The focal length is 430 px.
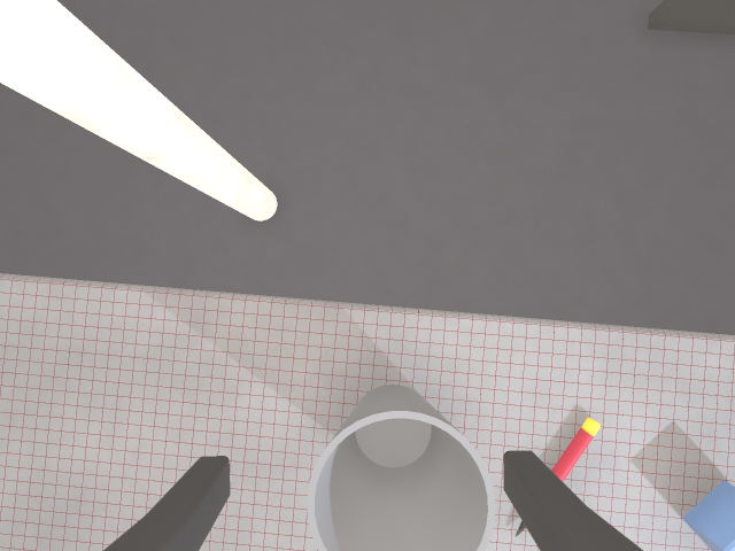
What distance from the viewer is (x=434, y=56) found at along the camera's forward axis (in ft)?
3.764

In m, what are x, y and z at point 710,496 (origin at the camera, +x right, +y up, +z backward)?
(0.207, -0.134, -0.259)

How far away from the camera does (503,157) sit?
1135 millimetres

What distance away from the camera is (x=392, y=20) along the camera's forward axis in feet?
3.783

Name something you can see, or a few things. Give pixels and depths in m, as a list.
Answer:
- cup (400, 481): 0.249 m
- pen (572, 452): 0.258 m

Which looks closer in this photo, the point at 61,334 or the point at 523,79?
the point at 61,334

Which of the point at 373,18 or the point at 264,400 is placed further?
the point at 373,18

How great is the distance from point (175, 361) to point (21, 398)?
0.338 ft

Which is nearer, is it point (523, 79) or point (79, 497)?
point (79, 497)

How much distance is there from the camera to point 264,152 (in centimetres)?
115.2

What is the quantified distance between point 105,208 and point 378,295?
0.775 m

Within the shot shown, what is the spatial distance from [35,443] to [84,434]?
33mm

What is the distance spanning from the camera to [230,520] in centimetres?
27.0

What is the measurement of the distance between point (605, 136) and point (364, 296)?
763mm

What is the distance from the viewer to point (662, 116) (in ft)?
3.696

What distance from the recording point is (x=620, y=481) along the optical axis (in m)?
0.264

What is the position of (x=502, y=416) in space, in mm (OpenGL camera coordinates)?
(84, -88, -267)

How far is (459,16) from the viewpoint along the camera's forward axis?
1.148 meters
